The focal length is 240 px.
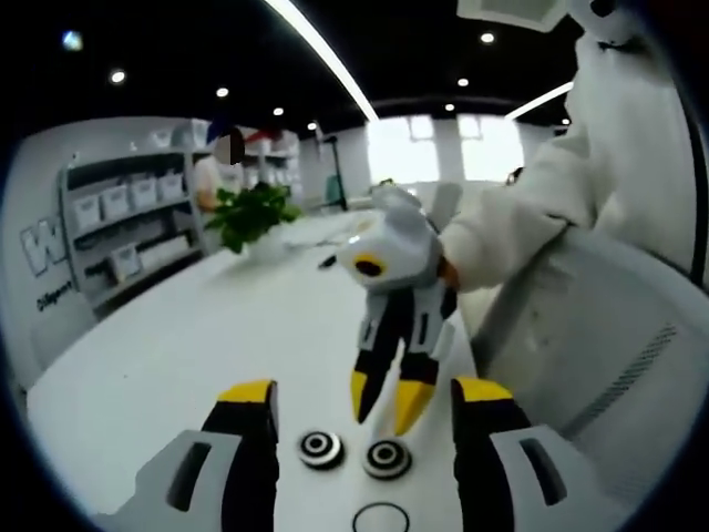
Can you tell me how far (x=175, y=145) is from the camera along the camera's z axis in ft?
5.68

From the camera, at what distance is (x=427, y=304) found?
7.32 inches

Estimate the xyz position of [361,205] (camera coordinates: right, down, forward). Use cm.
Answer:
(2.5, -89.6, 309.6)

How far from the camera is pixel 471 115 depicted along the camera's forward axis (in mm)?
3886

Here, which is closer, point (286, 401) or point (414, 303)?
point (414, 303)

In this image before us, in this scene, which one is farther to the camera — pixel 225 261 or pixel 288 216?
pixel 225 261

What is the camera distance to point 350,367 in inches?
11.34

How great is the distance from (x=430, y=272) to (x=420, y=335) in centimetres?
5.1

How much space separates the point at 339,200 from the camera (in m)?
2.05

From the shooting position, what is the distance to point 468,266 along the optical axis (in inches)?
8.93

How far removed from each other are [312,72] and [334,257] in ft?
12.20

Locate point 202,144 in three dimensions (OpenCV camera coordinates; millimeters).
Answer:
(-1862, -1503, 2017)

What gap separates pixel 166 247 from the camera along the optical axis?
185.9 centimetres

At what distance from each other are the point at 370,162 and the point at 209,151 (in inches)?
131.47

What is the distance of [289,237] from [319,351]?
0.96 meters

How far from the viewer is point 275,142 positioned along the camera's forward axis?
11.942 ft

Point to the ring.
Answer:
(379, 519)

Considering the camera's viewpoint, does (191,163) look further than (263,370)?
Yes
